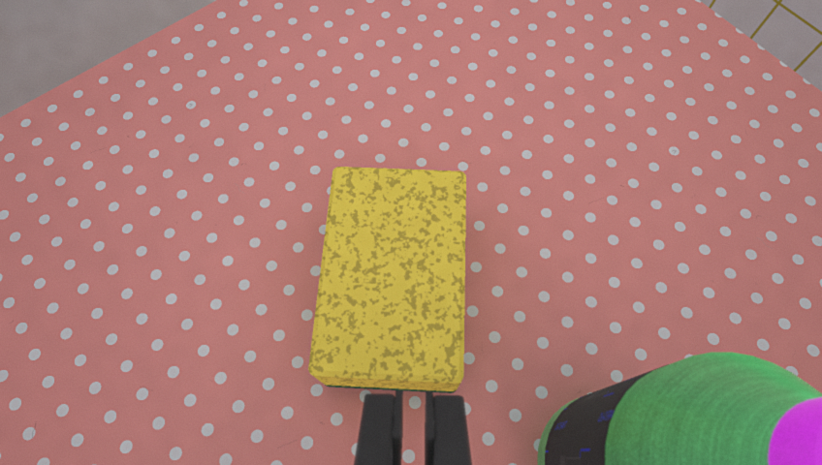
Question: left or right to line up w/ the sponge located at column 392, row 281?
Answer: left

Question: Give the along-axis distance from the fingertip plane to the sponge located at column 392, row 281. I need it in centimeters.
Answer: about 9.5 cm

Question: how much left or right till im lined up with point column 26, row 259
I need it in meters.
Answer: left: 0.198 m

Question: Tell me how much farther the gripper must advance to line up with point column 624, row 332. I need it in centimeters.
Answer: about 11.6 cm

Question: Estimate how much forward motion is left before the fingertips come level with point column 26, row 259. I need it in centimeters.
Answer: about 14.0 cm

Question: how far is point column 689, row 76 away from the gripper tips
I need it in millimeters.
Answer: about 276 mm

